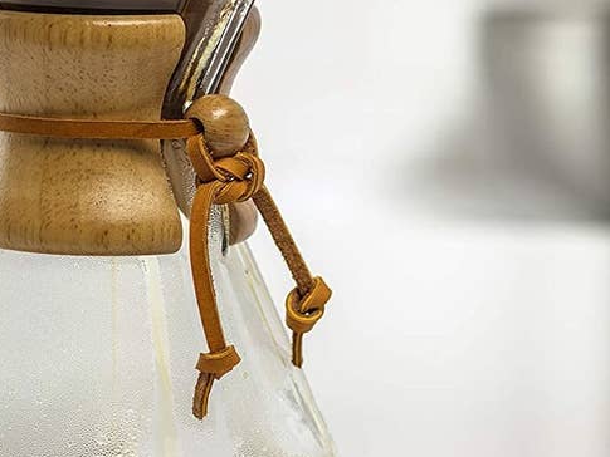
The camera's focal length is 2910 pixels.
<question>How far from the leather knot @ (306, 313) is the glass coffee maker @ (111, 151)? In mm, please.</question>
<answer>78 mm</answer>
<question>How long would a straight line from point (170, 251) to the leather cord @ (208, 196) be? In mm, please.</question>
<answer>19 mm</answer>
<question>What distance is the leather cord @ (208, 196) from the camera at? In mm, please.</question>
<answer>776 mm</answer>
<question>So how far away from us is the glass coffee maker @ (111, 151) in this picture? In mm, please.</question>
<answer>782 mm</answer>
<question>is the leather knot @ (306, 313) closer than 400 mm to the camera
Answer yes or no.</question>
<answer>No</answer>
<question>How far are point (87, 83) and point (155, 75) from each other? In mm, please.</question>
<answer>19 mm</answer>
